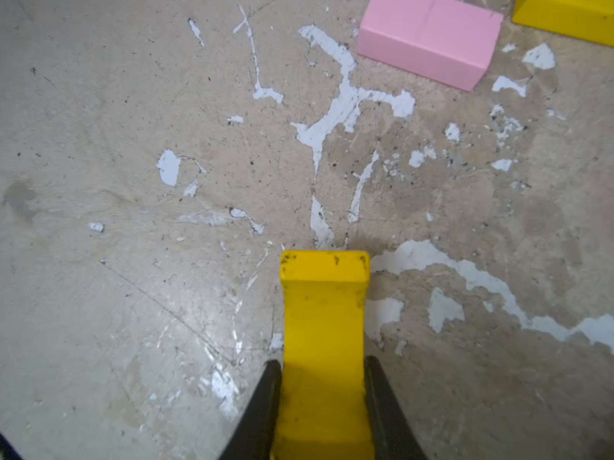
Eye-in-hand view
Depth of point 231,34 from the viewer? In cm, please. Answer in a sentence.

The z-distance from the camera to point 231,34 is 14 centimeters.

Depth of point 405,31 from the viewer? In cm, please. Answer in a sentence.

The z-distance from the camera to point 405,31 is 12 centimeters.

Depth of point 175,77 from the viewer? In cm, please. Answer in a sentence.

The z-distance from the camera to point 175,77 is 14 centimeters.

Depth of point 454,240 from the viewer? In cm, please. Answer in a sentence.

The z-distance from the camera to point 454,240 is 11 centimeters.

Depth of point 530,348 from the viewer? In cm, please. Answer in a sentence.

The z-distance from the camera to point 530,348 is 11 centimeters.

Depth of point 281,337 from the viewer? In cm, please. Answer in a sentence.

The z-distance from the camera to point 281,337 is 11 centimeters.

